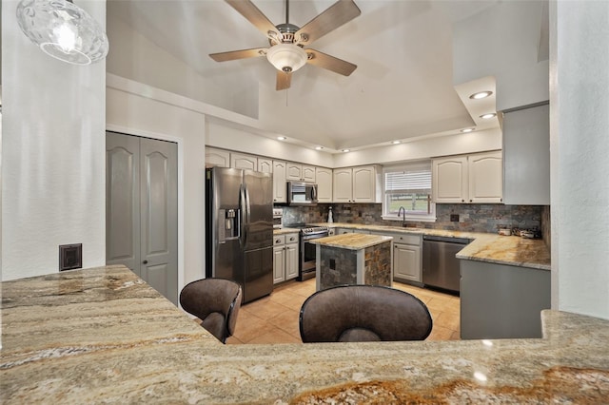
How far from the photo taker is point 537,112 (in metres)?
1.90

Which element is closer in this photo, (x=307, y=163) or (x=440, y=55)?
(x=440, y=55)

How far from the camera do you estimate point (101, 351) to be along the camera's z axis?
1.87ft

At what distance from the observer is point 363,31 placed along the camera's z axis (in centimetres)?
255

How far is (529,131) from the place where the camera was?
1.95m

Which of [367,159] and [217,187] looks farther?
[367,159]

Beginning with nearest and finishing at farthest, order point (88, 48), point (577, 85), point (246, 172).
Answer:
point (577, 85), point (88, 48), point (246, 172)

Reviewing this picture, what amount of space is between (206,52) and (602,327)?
12.0ft

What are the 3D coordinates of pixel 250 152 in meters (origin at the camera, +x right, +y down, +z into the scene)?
(-0.80, -0.74, 3.63)

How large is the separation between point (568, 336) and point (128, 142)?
9.97ft

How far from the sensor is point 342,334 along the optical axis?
3.67 ft

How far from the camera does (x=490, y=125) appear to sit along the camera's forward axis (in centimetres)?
330

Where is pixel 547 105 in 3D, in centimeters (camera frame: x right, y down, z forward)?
(184, -74, 186)

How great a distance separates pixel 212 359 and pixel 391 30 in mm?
3085

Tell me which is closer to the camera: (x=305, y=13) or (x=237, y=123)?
(x=305, y=13)

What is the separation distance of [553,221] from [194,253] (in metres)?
2.96

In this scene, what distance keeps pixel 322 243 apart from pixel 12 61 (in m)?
2.48

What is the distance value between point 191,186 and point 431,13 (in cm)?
296

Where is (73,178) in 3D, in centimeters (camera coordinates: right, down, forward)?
(-121, -13, 129)

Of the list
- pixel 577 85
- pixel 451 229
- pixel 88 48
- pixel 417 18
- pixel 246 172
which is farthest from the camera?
pixel 451 229

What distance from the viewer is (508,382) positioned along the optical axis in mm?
452

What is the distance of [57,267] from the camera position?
1235 millimetres

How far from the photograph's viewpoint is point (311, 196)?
4.61 metres
